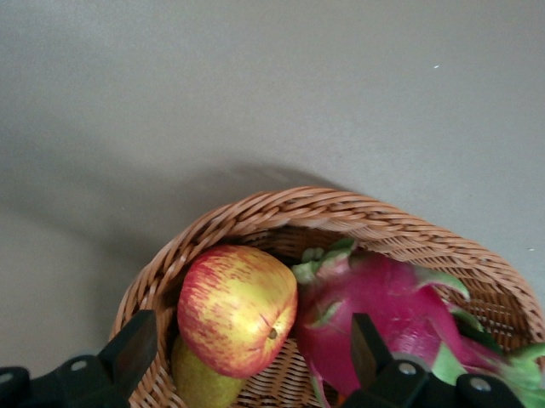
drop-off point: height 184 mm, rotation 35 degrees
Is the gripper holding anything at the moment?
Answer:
Nothing that I can see.
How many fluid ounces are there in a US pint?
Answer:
There are 16 US fluid ounces in a US pint.
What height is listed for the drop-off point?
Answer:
The drop-off point's height is listed as 184 mm.
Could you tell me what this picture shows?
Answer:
A wicker basket holding an apple, a dragon fruit and a yellow-green fruit that looks like a pear sits on a plain grey surface, with two black gripper fingers in the foreground.
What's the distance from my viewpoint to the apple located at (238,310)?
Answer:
Approximately 17.2cm
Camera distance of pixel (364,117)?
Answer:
Approximately 25.9cm
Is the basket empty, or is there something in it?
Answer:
It has several pieces of fruit in it.
